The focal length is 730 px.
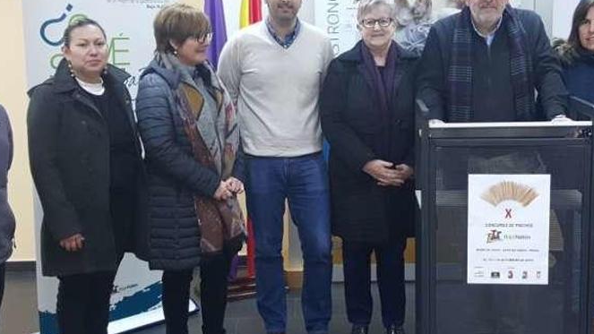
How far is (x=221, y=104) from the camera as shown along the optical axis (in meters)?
2.94

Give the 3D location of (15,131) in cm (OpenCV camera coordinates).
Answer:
(-175, -22, 459)

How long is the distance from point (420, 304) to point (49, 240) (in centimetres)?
140

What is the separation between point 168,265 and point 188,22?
939 millimetres

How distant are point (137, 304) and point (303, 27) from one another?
5.59 feet

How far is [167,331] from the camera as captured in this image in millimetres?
3135

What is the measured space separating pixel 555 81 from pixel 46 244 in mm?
2038

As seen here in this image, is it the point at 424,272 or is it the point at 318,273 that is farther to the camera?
the point at 318,273

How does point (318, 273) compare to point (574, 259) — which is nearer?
point (574, 259)

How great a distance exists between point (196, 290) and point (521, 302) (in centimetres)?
260

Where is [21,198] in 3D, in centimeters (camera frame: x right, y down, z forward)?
(-173, 20, 464)

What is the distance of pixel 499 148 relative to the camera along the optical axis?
2108 mm

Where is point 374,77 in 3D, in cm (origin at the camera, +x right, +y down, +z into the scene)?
(32, -37, 304)

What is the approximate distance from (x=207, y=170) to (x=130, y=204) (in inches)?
13.5

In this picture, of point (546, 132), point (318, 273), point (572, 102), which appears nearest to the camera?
point (546, 132)

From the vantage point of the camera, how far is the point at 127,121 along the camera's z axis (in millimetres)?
2840

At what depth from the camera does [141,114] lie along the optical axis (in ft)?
9.27

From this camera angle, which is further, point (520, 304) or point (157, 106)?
point (157, 106)

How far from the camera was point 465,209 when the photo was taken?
2151mm

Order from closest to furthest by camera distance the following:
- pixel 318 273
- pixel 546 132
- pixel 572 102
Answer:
1. pixel 546 132
2. pixel 572 102
3. pixel 318 273

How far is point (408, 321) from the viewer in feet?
12.4

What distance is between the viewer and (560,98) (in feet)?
9.08

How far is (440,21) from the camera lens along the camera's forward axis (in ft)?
9.64
